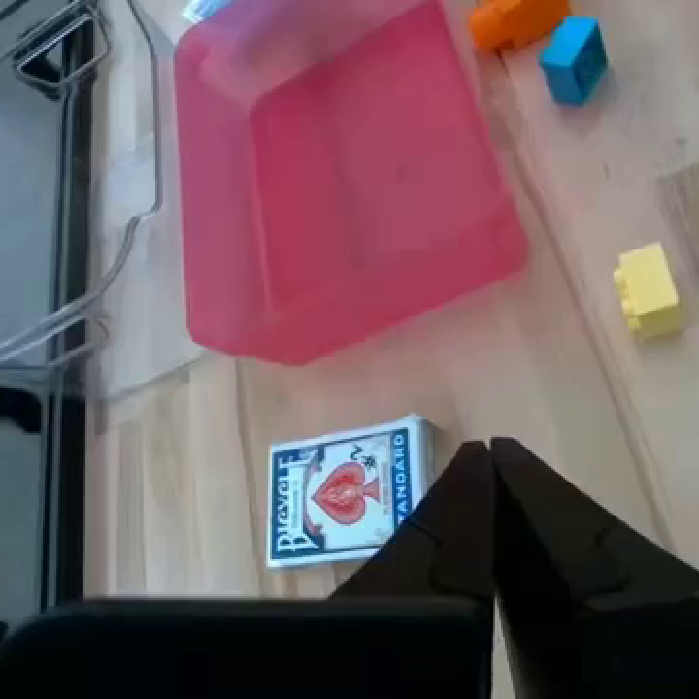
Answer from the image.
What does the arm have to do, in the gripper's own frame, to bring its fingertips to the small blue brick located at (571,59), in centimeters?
right by 6.2cm, up by 9.0cm and forward by 26.8cm
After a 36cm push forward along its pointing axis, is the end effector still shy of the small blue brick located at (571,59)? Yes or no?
no
